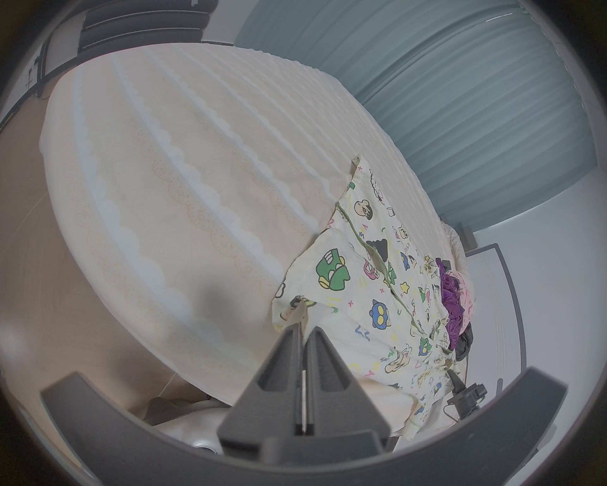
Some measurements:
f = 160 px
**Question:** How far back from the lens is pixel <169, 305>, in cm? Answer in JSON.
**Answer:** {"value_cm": 9.1}

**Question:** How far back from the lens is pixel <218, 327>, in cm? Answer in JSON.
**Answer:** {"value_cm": 10.6}

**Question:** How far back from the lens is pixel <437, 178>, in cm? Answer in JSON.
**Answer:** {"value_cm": 117.4}

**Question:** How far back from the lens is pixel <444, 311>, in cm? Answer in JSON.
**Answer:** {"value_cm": 39.6}

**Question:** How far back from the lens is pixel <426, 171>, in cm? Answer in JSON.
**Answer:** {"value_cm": 118.0}

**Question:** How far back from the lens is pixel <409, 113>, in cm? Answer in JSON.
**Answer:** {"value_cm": 95.6}

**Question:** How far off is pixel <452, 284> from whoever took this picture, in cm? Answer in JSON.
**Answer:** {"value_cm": 50.2}

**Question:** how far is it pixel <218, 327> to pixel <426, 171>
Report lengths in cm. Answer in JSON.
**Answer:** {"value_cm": 173.7}

